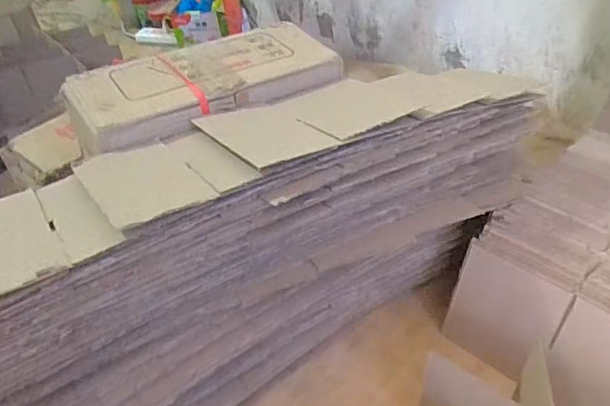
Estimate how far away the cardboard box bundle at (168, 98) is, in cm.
54.6
